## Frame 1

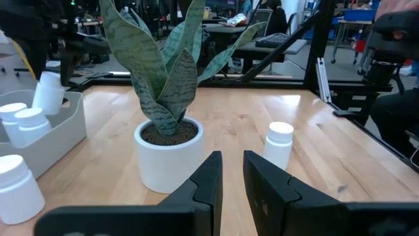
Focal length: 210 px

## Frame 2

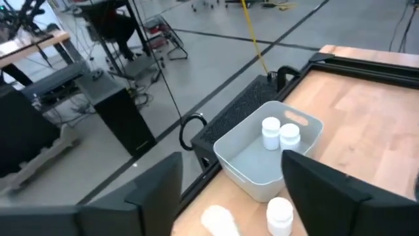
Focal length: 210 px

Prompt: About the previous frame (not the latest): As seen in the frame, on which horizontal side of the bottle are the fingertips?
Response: right

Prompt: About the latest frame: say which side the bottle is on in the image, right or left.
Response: right

